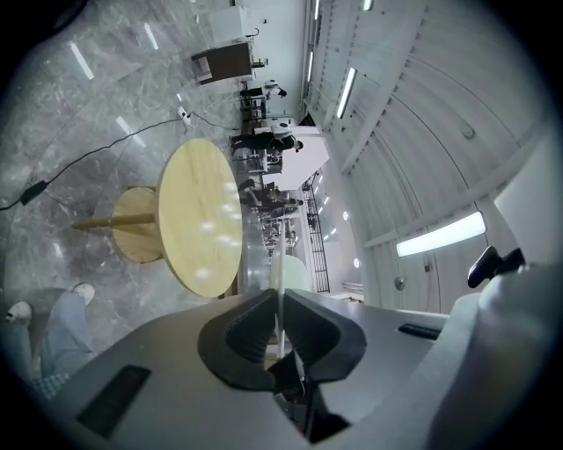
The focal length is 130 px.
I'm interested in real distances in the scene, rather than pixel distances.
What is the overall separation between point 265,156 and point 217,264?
306.2cm

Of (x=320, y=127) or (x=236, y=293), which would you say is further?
(x=320, y=127)

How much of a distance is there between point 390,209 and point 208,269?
2.547m

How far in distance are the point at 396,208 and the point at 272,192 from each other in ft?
7.782

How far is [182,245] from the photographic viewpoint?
0.273 metres

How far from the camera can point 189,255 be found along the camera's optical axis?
0.972 ft

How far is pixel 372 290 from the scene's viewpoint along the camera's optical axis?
209.9cm

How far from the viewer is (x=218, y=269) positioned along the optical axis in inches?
17.57

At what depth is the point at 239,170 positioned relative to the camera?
319.5 cm

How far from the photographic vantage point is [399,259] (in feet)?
5.318

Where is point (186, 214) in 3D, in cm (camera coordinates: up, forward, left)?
(3.0, 30.1, 23.4)

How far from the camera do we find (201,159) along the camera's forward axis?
37.1 centimetres

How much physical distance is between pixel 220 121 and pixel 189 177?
8.697ft

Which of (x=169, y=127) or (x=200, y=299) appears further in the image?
(x=200, y=299)

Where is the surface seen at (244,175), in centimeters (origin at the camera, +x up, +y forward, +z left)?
(128.8, 321.4, 84.5)

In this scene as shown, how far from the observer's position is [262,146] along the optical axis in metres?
2.688

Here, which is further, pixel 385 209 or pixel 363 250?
pixel 363 250

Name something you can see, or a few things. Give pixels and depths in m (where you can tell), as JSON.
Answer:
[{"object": "leg", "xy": [61, 330]}, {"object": "cable", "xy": [82, 157]}, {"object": "white plate", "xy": [288, 271]}, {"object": "round wooden table", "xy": [198, 216], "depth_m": 0.355}, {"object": "grey marble floor", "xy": [79, 96]}]
